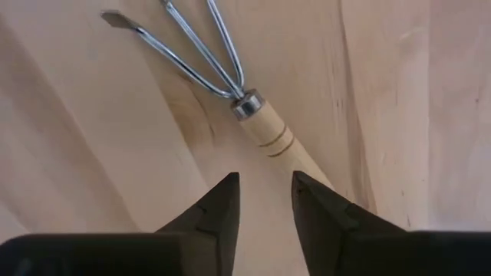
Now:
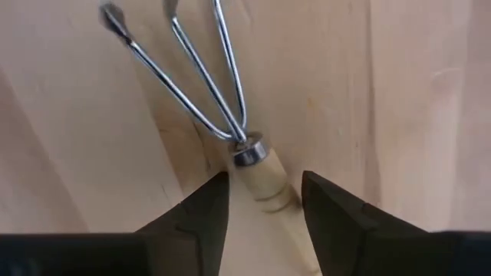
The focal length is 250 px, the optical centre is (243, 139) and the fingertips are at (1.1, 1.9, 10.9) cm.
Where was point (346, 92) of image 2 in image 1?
[323, 56]
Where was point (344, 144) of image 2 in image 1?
[327, 104]
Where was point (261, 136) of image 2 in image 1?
[255, 91]
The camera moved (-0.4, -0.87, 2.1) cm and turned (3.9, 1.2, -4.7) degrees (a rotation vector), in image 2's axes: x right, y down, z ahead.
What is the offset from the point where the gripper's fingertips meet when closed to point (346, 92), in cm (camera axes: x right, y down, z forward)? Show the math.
In image 1: (323, 56)
Lens distortion: small
Corrected for the turn = (323, 56) rotated by (-3.9, -1.2, 4.7) degrees = (321, 81)
Shift in x = 321 − 346 = -25 px
Pixels from centre = 321 − 243 = 78 px
Depth = (focal length × move right − pixels from centre × move ahead) ÷ shift = (250 × (-0.4) − 78 × 2.1) ÷ (-25) = (-100 − 163.8) ÷ (-25) = -263.8 ÷ (-25) = 10.6 cm
Right of the camera = (x − centre x) × depth ÷ focal length = (346 − 243) × 10.6 ÷ 250 = 4.4 cm
Down from the camera = (y − centre y) × depth ÷ focal length = (92 − 139) × 10.6 ÷ 250 = -2.0 cm
From the fingertips = (right, down, depth) − fingertips = (4.4, -2.0, 10.6) − (1.1, 1.9, 10.9) = (3.3, -3.9, -0.3) cm
Between the fingers? no
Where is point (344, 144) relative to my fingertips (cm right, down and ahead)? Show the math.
In image 1: (327, 104)
Lens distortion: small
Corrected for the turn = (327, 104) rotated by (-3.9, -1.2, 4.7) degrees = (323, 128)
Shift in x = 323 − 344 = -21 px
Pixels from centre = 323 − 243 = 80 px
Depth = (focal length × move right − pixels from centre × move ahead) ÷ shift = (250 × (-0.4) − 80 × 2.1) ÷ (-21) = (-100 − 168) ÷ (-21) = -268 ÷ (-21) = 12.8 cm
Right of the camera = (x − centre x) × depth ÷ focal length = (344 − 243) × 12.8 ÷ 250 = 5.2 cm
Down from the camera = (y − centre y) × depth ÷ focal length = (144 − 139) × 12.8 ÷ 250 = 0.3 cm
From the fingertips = (right, down, depth) − fingertips = (5.2, 0.3, 12.8) − (1.1, 1.9, 10.9) = (4.1, -1.6, 1.9) cm
Between the fingers? no
